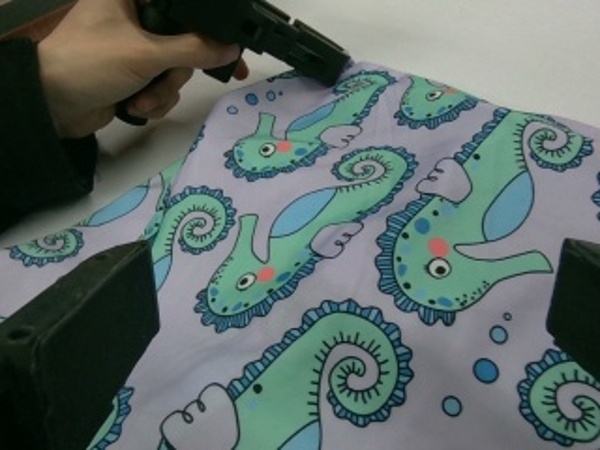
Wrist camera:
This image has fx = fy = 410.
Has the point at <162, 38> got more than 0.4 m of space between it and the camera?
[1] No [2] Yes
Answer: 1
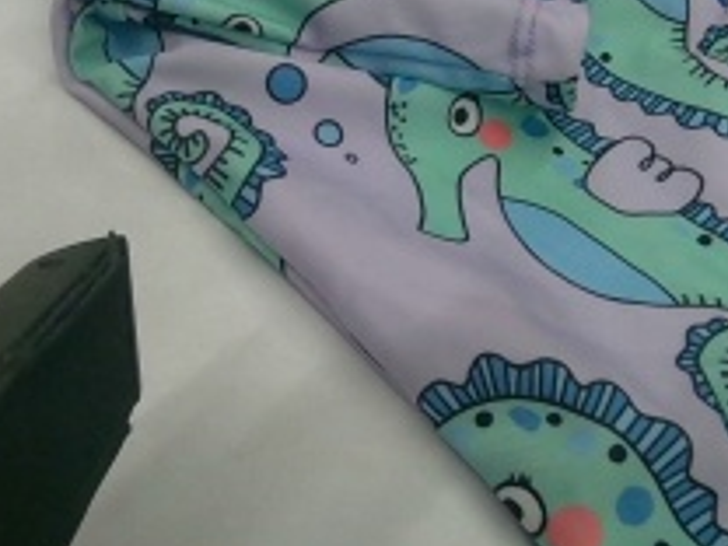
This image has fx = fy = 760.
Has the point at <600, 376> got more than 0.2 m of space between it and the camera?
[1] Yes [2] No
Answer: 2
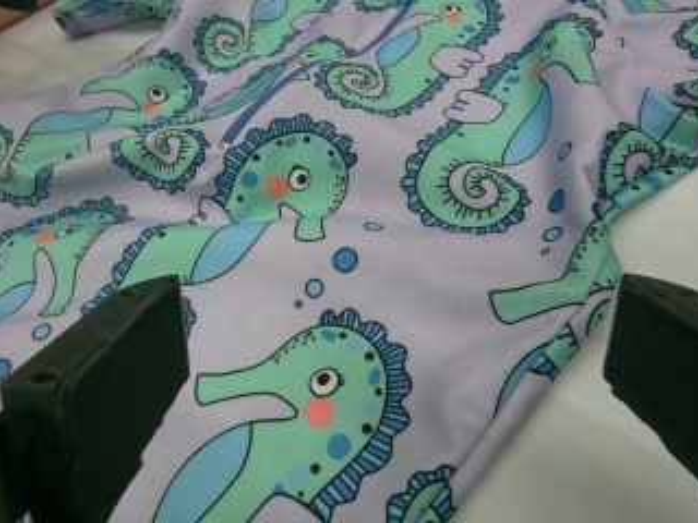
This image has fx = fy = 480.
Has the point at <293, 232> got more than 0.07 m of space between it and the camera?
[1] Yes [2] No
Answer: 1
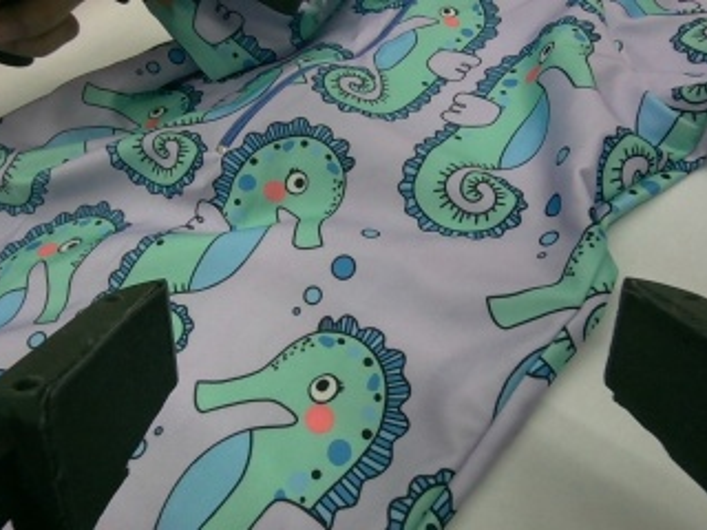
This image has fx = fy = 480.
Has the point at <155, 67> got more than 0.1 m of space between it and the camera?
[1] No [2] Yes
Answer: 2
